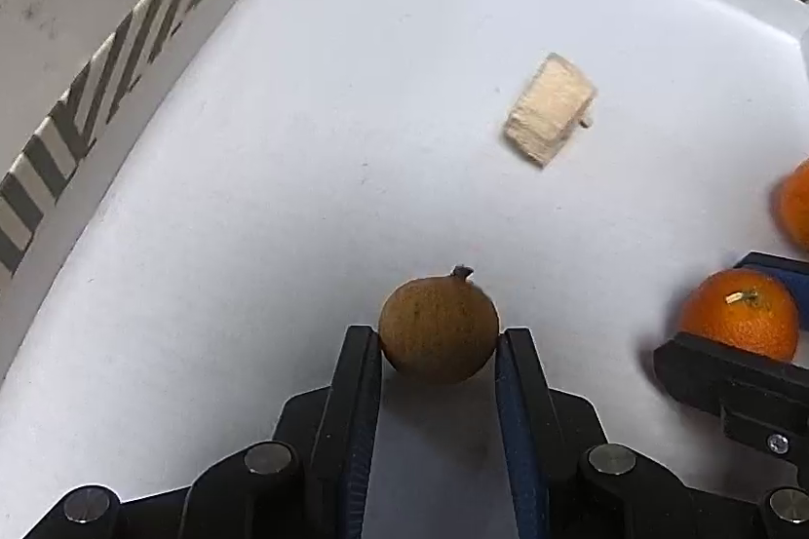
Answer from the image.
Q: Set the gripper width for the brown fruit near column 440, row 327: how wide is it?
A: 2.3 centimetres
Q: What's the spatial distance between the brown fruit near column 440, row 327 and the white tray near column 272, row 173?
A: 6.8 centimetres
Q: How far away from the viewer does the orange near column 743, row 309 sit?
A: 12.3 centimetres
